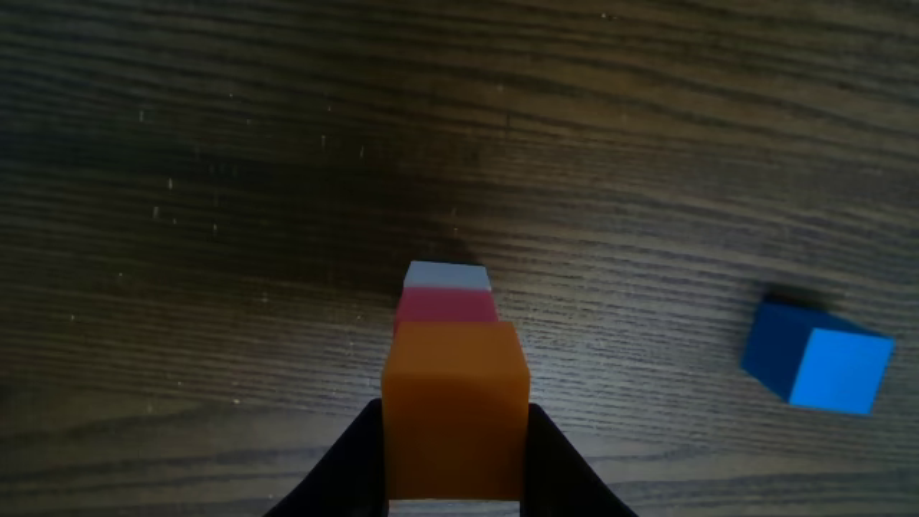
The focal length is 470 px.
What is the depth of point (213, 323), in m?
0.17
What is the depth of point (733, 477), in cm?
17.9
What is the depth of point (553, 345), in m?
0.17
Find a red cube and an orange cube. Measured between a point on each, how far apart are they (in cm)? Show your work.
Red cube: at (447, 305), depth ≈ 12.3 cm
Orange cube: at (455, 410), depth ≈ 8.4 cm
Difference across the image ≈ 1.5 cm
Depth difference = 12.3 - 8.4 = 3.9 cm
Straight-line distance = √(difference across the image² + depth difference²) = √(1.5² + 3.9²) = 4.2 cm
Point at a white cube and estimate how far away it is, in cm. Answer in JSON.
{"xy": [447, 276], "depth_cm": 14.6}
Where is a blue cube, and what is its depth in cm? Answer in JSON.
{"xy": [816, 358], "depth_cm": 14.2}
